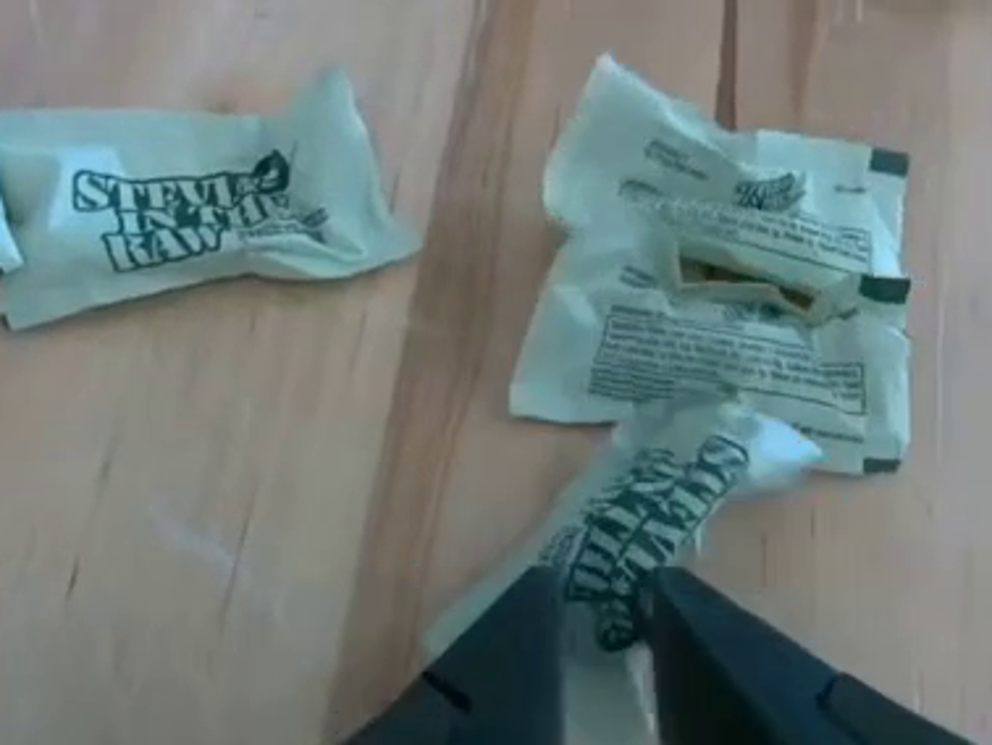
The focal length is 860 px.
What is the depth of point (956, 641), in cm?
12.1
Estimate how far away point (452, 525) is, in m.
0.117
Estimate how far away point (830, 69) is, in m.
0.151
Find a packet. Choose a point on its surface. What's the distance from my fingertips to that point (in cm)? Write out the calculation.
Where the fingertips would meet: pixel (626, 612), depth ≈ 10.9 cm
Packet: pixel (166, 200), depth ≈ 12.1 cm
Forward = object depth − fingertip depth = 12.1 − 10.9 = 1.2 cm
Right of the fingertips ≈ -6.4 cm
Down from the fingertips ≈ -5.6 cm
Distance = √(forward² + right² + down²) = √(1.2² + (-6.4)² + (-5.6)²) = 8.6 cm
